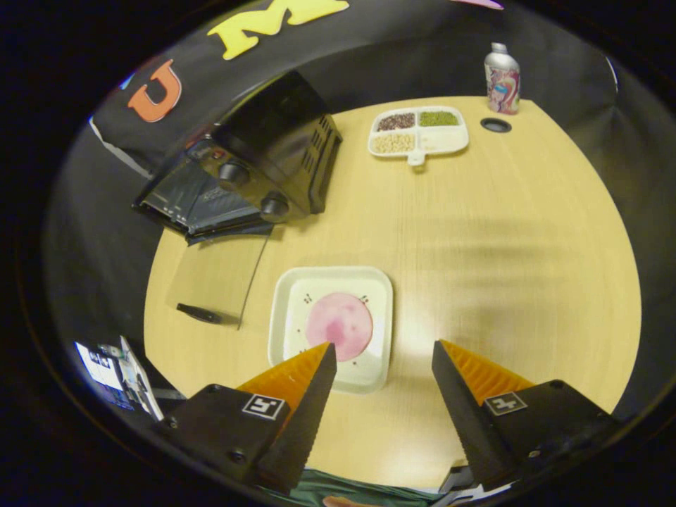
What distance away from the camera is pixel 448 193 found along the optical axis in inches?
9.87

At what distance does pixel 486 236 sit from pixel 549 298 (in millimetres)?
108

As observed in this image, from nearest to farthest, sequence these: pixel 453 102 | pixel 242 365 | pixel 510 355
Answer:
pixel 510 355 → pixel 242 365 → pixel 453 102

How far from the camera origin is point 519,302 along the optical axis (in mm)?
168

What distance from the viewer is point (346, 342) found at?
0.753ft

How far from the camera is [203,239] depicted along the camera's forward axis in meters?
0.411

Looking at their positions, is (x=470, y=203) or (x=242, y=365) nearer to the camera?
(x=470, y=203)

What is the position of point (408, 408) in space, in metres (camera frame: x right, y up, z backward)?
(0.064, -0.183, -0.175)

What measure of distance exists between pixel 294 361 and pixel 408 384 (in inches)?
5.54

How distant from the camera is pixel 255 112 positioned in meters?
0.201

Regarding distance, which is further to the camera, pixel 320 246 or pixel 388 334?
pixel 320 246

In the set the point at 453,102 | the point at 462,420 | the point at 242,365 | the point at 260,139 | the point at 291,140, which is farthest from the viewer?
the point at 453,102

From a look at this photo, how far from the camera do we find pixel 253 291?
33.0cm

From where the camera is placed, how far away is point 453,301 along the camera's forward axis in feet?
0.662

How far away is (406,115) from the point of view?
0.341 metres

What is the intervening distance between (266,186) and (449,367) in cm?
25.6

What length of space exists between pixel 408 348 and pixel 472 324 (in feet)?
0.232

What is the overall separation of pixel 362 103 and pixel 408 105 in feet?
0.486

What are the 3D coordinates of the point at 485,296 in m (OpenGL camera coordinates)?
(0.145, -0.049, -0.188)

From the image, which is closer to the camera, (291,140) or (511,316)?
(511,316)

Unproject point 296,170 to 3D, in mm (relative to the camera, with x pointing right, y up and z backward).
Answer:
(-57, 119, -272)

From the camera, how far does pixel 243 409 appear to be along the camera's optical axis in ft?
0.203
